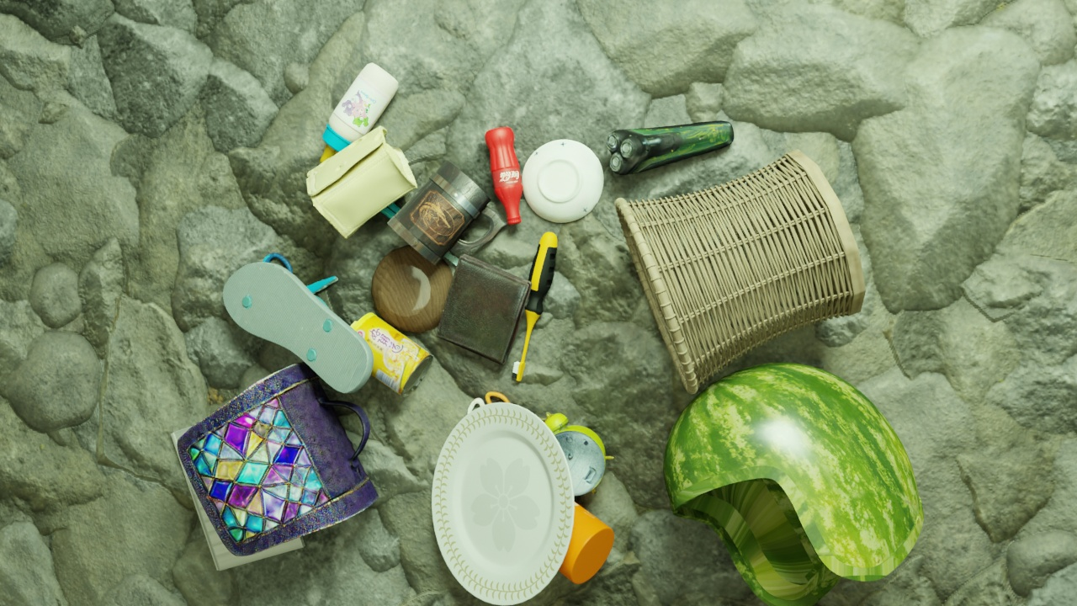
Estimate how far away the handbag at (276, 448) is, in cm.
100.8
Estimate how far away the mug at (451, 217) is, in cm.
96.7
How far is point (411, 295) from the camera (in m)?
0.993
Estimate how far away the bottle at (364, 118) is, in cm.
99.4
